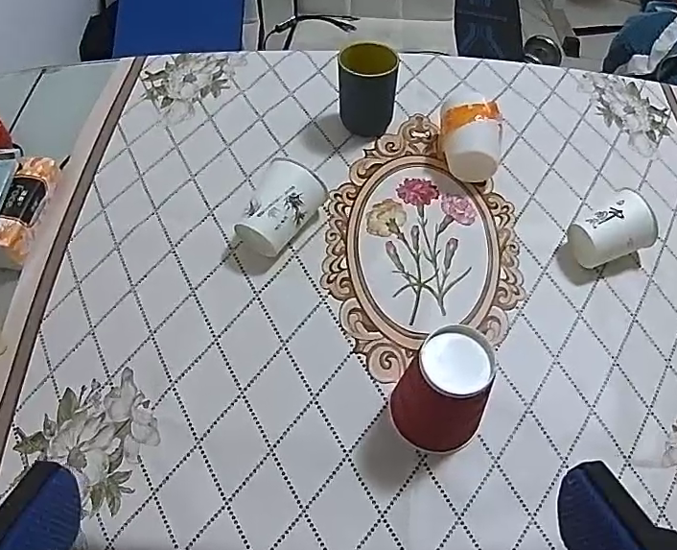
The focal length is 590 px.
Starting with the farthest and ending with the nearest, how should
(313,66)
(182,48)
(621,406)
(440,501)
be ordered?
(182,48) > (313,66) > (621,406) > (440,501)

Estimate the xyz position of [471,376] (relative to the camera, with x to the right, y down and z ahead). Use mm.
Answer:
(103, 78, 443)

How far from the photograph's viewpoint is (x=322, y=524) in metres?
0.48

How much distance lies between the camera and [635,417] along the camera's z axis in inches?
20.91

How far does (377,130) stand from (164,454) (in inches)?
18.19

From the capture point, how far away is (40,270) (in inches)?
24.52

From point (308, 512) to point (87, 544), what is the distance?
20.7 cm

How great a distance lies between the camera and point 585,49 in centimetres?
211.0

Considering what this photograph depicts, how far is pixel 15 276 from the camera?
62.1 centimetres

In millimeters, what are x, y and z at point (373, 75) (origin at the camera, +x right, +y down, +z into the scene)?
(44, -243, 690)

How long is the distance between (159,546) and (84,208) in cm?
41.7

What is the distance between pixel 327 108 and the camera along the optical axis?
0.77 meters

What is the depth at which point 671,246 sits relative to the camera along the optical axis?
651mm

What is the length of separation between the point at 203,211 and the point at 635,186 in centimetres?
55.2

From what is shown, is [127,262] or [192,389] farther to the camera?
[127,262]

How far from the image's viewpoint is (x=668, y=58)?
5.143ft

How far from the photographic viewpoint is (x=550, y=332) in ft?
1.92

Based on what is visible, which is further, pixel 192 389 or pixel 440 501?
pixel 192 389

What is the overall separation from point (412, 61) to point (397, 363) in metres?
0.48

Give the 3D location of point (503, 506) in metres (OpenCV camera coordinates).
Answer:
(0.151, 0.207, 0.487)

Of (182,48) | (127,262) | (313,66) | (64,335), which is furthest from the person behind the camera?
(182,48)

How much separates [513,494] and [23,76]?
936mm

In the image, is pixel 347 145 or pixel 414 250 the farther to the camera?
pixel 347 145
